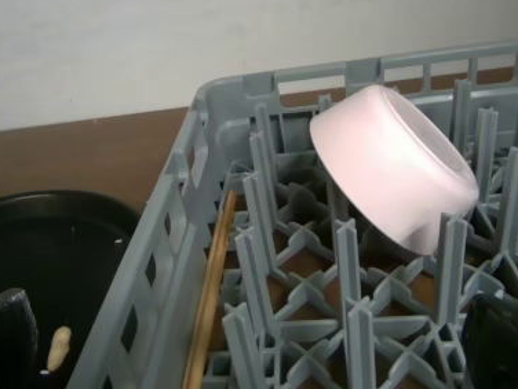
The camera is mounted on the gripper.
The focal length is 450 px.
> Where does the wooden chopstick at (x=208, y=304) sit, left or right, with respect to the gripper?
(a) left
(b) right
a
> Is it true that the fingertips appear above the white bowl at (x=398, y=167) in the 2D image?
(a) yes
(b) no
b
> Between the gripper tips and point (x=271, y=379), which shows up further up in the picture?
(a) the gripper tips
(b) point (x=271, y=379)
a
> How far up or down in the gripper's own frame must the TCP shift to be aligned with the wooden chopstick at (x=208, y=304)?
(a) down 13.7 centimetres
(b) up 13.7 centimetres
a
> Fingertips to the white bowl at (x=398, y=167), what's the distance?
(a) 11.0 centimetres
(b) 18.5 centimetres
b
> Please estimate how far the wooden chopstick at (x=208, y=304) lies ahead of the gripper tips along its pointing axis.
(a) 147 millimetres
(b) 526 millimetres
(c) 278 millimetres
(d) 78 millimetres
a
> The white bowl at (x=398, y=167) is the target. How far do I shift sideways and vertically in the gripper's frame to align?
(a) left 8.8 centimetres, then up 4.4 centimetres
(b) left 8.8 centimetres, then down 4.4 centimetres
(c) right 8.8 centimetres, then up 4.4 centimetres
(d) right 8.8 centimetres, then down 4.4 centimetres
d
